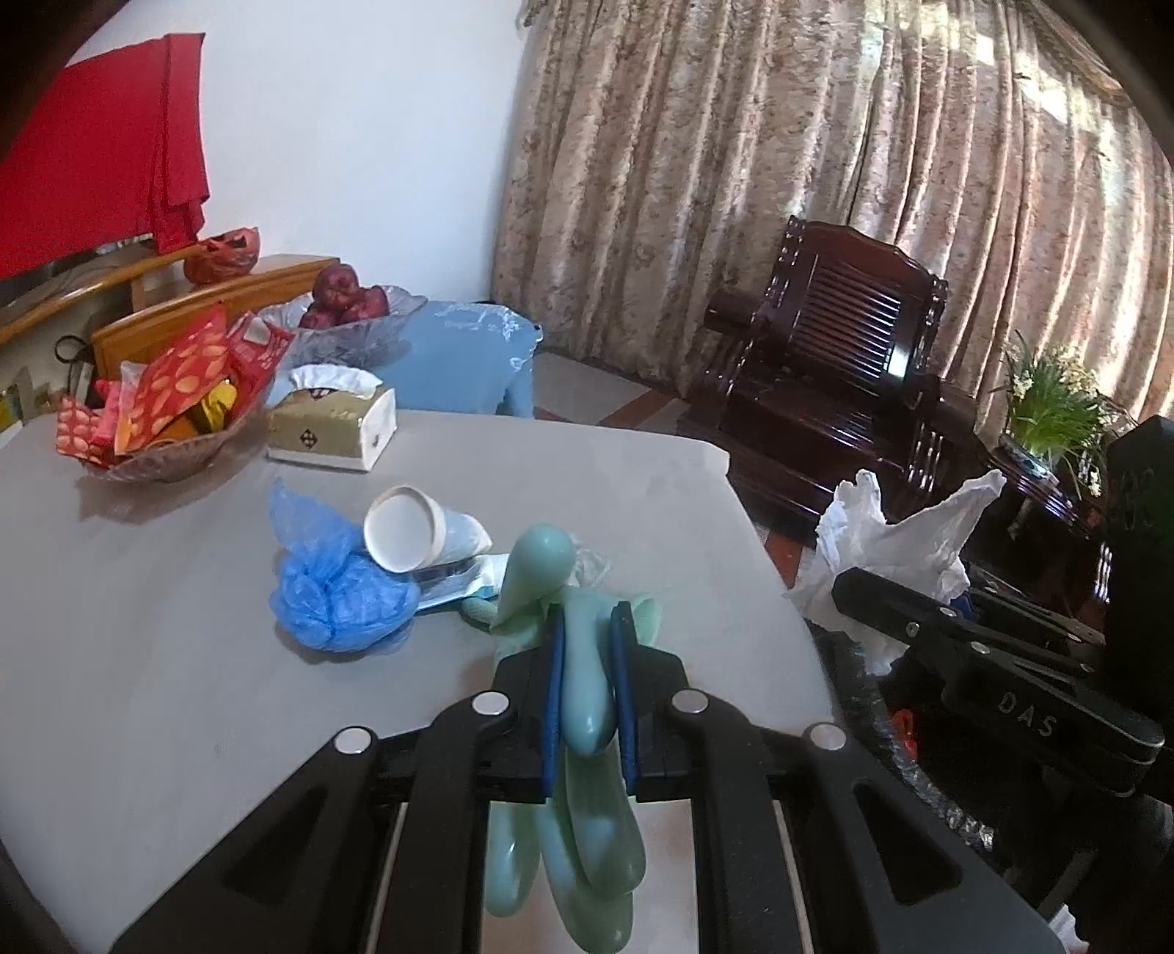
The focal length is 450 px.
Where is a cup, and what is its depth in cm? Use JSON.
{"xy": [409, 531], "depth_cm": 25.0}
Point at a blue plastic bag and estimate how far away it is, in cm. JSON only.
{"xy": [332, 601], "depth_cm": 22.3}
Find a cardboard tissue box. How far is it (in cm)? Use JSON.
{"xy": [336, 419], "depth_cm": 35.2}
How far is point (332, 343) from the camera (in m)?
0.488
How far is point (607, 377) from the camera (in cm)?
207.8
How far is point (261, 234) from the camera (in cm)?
109.6
